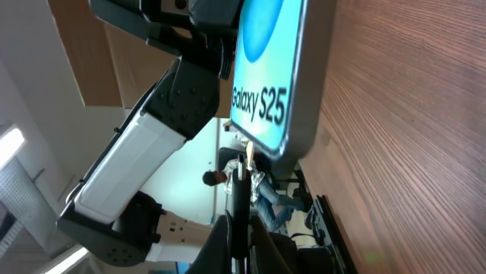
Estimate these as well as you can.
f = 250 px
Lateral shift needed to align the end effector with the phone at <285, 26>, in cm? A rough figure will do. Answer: I'd say 1 cm right.
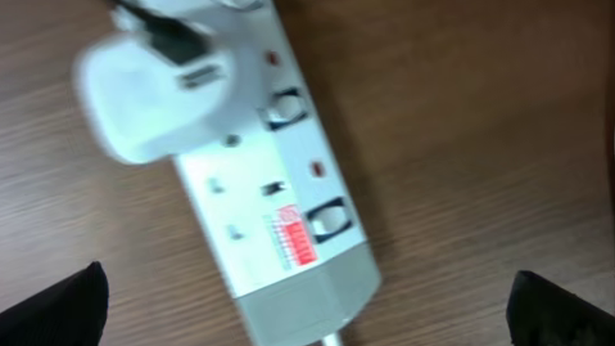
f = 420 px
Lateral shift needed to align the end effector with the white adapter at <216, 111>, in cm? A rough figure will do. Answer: I'd say 3 cm left.
